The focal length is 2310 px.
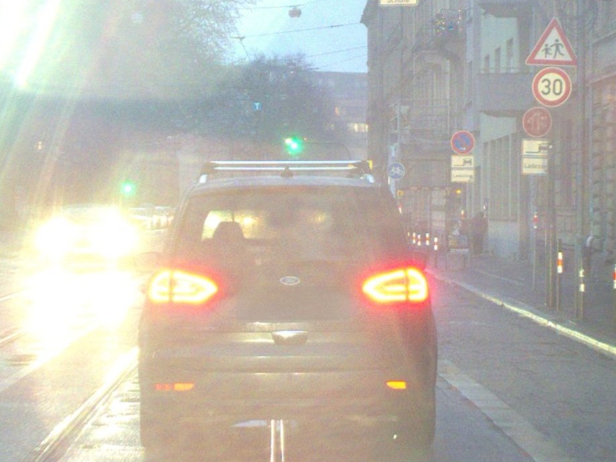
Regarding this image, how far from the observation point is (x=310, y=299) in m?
13.2

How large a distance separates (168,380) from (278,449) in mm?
743

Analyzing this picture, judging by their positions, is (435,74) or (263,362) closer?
(263,362)

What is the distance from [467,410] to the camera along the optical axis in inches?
517

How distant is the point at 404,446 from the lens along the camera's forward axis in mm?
13085

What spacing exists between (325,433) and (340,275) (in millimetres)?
902

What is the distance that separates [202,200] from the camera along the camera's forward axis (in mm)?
13239

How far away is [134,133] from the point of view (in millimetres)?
13135

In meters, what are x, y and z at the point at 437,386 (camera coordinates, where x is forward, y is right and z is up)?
(13.21, 0.74, -0.89)

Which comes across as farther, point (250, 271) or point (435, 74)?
point (435, 74)

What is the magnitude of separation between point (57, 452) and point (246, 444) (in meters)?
1.07

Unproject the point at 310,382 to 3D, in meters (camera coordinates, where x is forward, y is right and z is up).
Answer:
(13.17, 0.02, -0.86)

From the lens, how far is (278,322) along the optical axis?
1317 cm

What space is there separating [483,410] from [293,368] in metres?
1.11

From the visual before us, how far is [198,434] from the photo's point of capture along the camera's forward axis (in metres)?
13.2

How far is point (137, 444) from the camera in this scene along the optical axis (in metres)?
13.2

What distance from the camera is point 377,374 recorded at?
13.2 m

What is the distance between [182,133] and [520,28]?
22.5 metres

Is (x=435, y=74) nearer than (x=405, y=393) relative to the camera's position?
No

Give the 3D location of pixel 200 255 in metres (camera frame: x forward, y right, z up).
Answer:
(13.24, -0.61, -0.14)

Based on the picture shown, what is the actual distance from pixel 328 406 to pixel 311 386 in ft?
0.51
